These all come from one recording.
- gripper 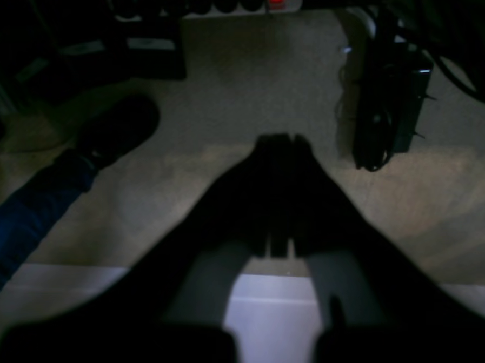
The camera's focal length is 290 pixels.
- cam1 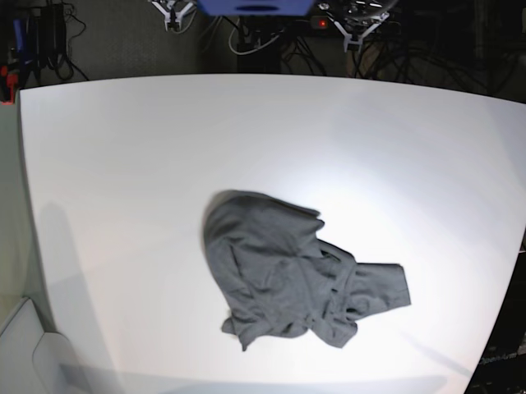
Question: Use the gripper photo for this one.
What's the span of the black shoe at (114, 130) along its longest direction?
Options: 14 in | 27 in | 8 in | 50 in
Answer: 8 in

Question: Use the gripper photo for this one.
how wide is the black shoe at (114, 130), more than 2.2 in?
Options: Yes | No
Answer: Yes

